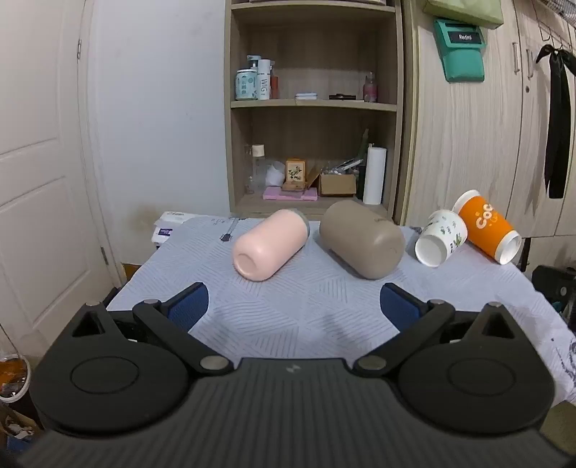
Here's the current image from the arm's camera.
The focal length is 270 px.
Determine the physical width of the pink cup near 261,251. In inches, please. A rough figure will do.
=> 2 in.
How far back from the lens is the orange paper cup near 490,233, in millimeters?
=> 352 mm.
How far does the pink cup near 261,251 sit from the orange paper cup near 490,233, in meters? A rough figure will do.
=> 0.36 m.
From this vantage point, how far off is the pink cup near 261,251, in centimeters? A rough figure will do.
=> 30 cm.
